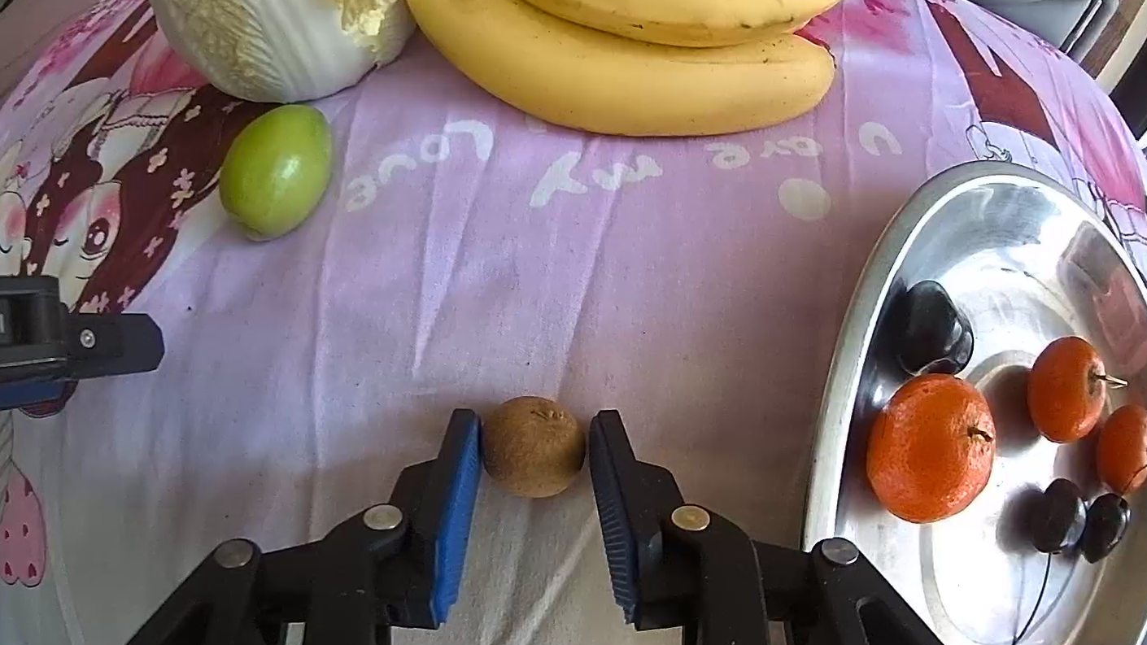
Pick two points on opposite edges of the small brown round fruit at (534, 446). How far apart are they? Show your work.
True size ≈ 2.5 cm
Edge pixels: (534, 395), (534, 499)
Apparent size = 499 − 395 = 104 px
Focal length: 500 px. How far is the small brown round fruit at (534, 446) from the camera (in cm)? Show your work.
Depth = focal length × true size ÷ apparent size = 500 × 2.5 ÷ 104 = 12.0 cm
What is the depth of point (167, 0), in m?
0.11
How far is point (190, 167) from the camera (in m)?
0.18
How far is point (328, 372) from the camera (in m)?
0.14
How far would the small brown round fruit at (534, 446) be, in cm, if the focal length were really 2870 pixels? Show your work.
Depth = focal length × true size ÷ apparent size = 2870 × 2.5 ÷ 104 = 69.0 cm
